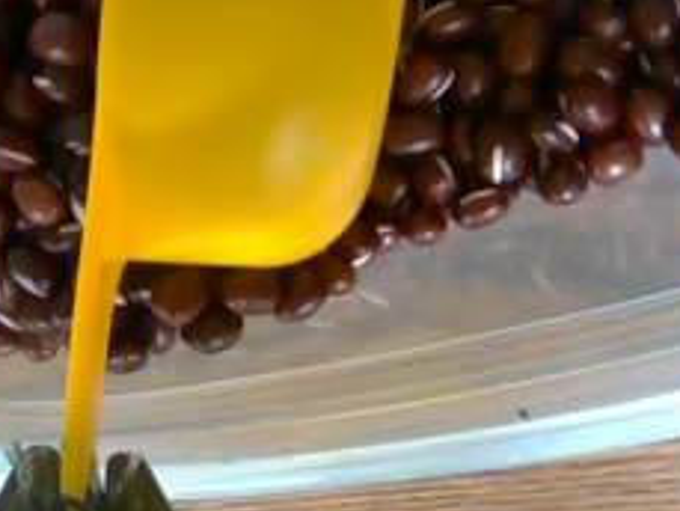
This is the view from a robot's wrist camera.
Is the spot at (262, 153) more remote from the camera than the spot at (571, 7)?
no

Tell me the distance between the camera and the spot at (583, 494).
18 cm

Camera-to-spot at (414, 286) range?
18 cm

